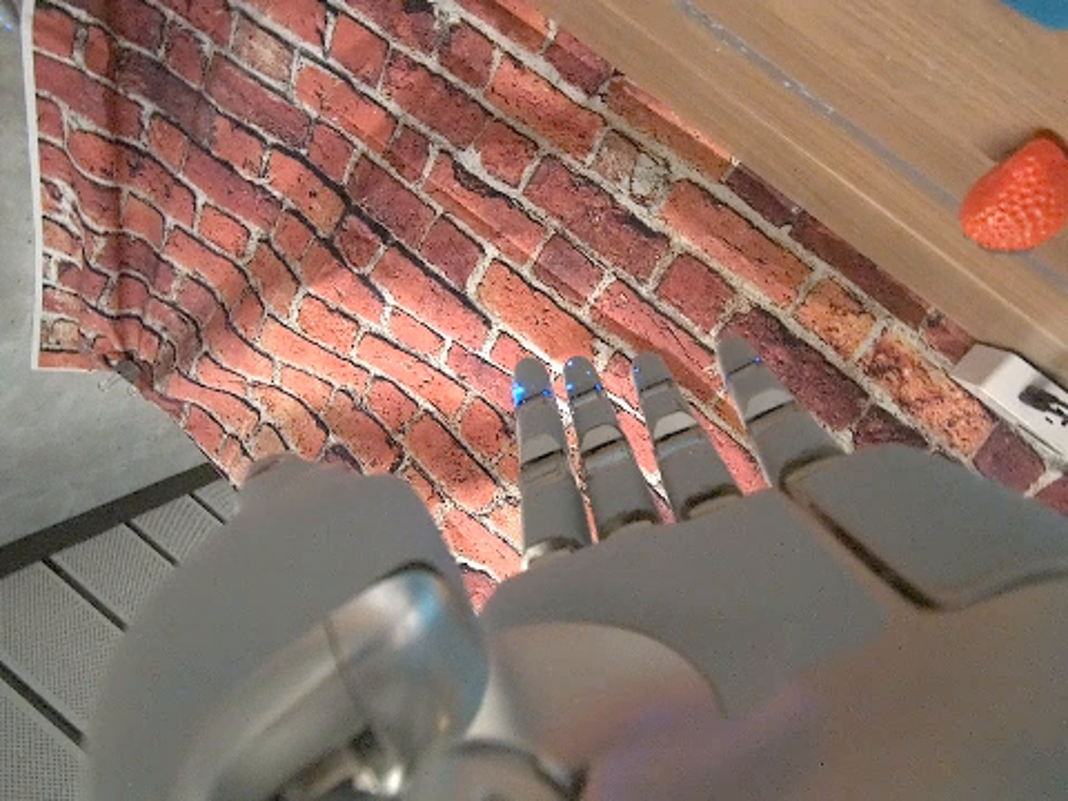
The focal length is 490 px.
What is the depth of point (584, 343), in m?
0.635
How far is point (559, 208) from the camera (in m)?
0.626
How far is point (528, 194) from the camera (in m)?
0.635
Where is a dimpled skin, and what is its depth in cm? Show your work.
Location: (1017, 194)
Edge pixels: (995, 166), (1055, 235)
Apparent size = √((1055 - 995)² + (235 - 166)²) = 91 px
Actual size ≈ 4.1 cm
Distance = focal length · actual size / apparent size = 490 · 4.1 / 91 = 22.1 cm
